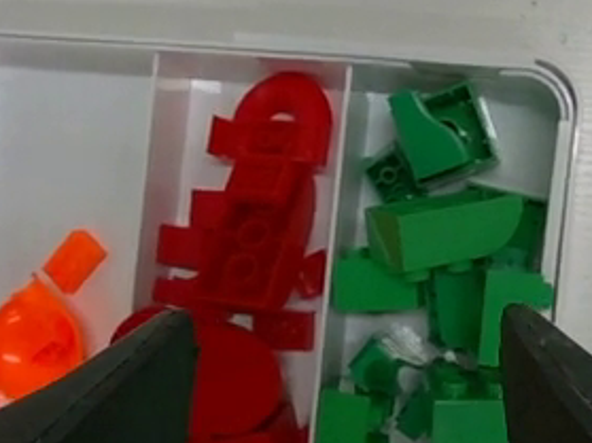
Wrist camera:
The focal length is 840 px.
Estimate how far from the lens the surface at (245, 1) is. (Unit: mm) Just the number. 368
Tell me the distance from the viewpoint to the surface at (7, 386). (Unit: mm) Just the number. 369
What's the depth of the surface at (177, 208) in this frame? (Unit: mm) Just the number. 363
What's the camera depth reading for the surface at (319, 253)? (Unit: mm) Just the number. 332
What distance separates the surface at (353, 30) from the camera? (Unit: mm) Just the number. 353
